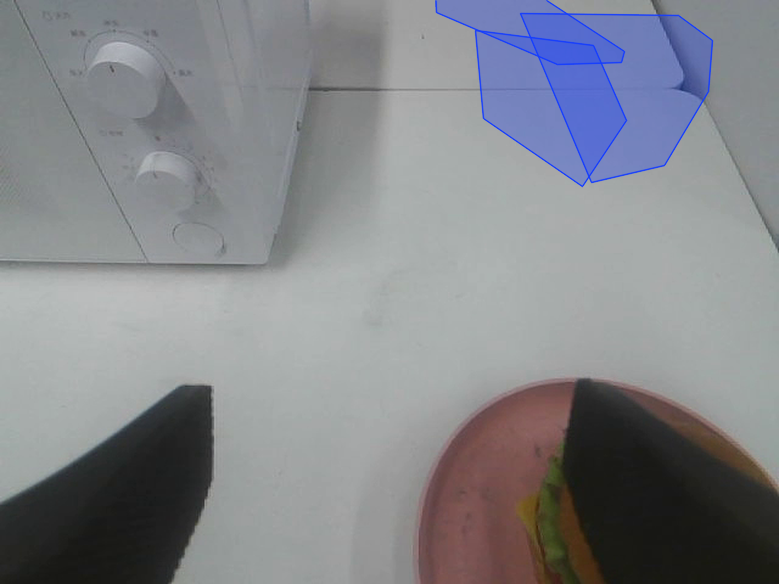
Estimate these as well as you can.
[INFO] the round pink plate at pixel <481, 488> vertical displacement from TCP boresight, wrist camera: 18.0cm down
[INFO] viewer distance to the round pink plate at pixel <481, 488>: 36.3cm
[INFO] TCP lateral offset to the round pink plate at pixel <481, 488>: 5.9cm right
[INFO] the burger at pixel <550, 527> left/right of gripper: right
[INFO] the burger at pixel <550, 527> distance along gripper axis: 12.9cm
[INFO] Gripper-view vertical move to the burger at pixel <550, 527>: down
